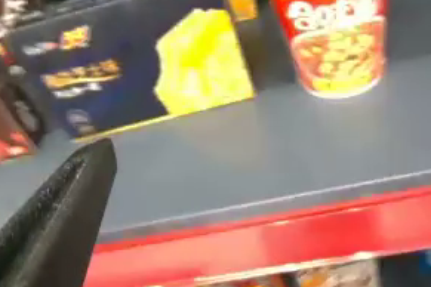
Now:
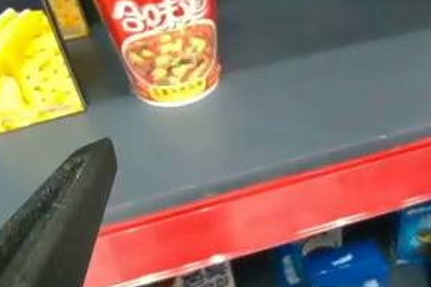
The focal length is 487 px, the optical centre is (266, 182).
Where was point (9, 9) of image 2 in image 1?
[197, 9]
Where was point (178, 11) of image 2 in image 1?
[349, 10]
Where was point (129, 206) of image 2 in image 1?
[291, 198]
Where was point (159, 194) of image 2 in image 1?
[318, 189]
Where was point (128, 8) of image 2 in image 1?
[302, 8]
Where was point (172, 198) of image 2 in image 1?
[330, 195]
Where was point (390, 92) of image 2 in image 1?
out of view
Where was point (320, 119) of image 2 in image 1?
out of view
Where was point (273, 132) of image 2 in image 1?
out of view
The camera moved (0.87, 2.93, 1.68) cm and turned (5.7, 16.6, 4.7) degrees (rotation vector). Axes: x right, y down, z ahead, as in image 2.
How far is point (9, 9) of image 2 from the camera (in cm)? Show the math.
Same point in image 1: (197, 9)
Lens distortion: small
Corrected for the turn = (197, 9) rotated by (-5.7, -16.6, -4.7) degrees = (34, 62)
Shift in y = 62 - 9 = 53 px
Pixels from centre = 62 - 182 = -120 px
Depth = (focal length · move down - pixels from centre · move ahead) / shift = (487 · 2.93 - (-120) · 1.68) / 53 = (1426.91 - (-201.6)) / 53 = 1628.51 / 53 = 30.7 cm
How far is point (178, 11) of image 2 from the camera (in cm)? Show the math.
Same point in image 1: (349, 10)
Lens distortion: small
Corrected for the turn = (349, 10) rotated by (-5.7, -16.6, -4.7) degrees = (195, 63)
Shift in y = 63 - 11 = 52 px
Pixels from centre = 63 - 182 = -119 px
Depth = (focal length · move down - pixels from centre · move ahead) / shift = (487 · 2.93 - (-119) · 1.68) / 52 = (1426.91 - (-199.92)) / 52 = 1626.83 / 52 = 31.3 cm
